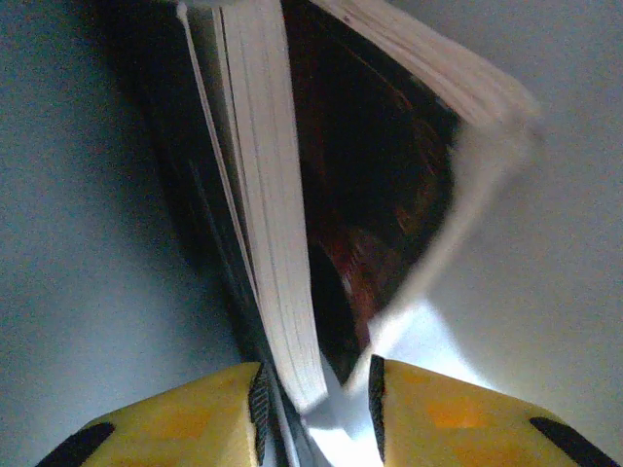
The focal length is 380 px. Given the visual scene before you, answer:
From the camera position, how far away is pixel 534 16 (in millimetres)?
87

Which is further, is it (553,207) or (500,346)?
(500,346)

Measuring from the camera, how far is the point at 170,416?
70mm

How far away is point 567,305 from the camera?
0.10 metres

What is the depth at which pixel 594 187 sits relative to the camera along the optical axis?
8.6cm

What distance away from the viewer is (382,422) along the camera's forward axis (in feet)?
0.28

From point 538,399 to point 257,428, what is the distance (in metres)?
0.09

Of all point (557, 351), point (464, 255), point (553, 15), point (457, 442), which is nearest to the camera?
point (457, 442)

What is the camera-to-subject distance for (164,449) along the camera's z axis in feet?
0.19

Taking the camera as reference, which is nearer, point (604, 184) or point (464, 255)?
point (604, 184)

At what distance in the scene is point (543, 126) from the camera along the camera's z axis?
0.303 ft

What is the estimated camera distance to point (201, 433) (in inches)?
2.50

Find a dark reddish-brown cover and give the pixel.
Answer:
(370, 194)

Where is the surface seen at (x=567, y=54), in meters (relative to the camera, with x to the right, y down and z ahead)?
(0.056, -0.040, 0.083)

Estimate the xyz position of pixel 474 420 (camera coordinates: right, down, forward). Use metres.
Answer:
(0.029, 0.034, 0.068)

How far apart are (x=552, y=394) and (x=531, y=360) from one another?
0.01m
